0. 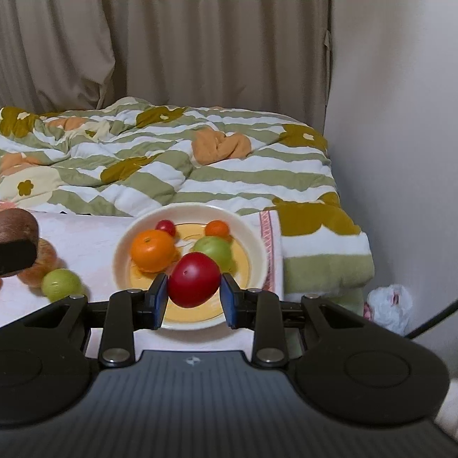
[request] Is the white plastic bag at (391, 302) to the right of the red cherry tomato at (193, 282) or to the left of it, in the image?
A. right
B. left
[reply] A. right
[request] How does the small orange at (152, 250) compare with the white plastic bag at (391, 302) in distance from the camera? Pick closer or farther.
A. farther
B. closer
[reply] B. closer
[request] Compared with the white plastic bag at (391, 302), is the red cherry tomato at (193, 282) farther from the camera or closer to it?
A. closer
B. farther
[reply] A. closer
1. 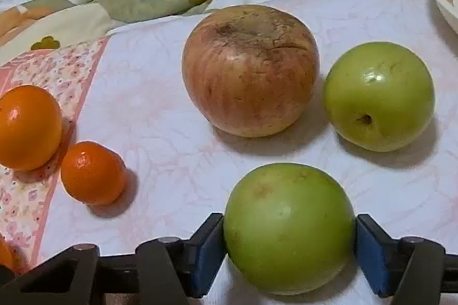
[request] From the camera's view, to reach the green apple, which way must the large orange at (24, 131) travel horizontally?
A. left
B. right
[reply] B. right
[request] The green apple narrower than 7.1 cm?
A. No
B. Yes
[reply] B. Yes
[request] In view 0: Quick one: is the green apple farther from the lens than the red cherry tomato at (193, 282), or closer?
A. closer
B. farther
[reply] B. farther
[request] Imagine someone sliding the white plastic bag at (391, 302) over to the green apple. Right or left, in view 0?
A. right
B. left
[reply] B. left
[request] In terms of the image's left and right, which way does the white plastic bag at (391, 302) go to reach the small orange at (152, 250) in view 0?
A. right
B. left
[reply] B. left
